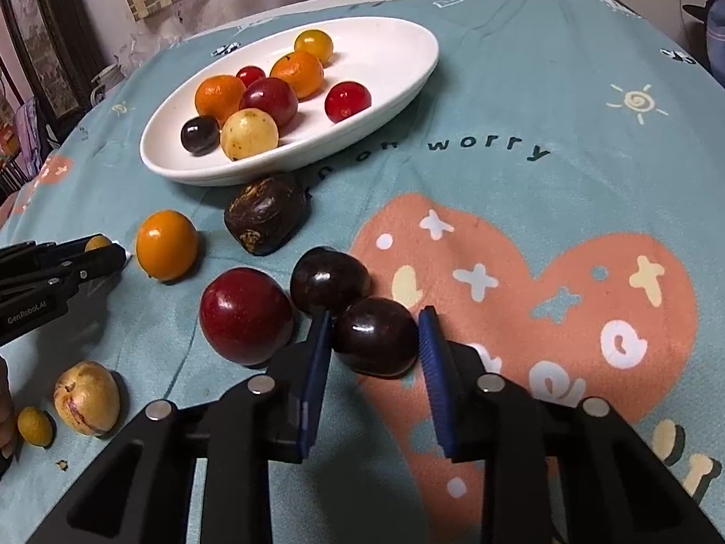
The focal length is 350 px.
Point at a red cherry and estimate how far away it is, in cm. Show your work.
Position in the image: (348, 97)
Endpoints: (325, 109), (367, 89)
Apparent size = sqrt((367 - 325)**2 + (109 - 89)**2) = 47 px
Physical size ~ 2.9 cm
Distance = focal length * physical size / apparent size = 350 * 2.9 / 47 = 21.6 cm
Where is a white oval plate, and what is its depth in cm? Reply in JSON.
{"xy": [393, 56], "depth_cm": 28.1}
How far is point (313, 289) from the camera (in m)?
0.13
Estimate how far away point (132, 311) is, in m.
0.17
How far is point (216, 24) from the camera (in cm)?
106.2
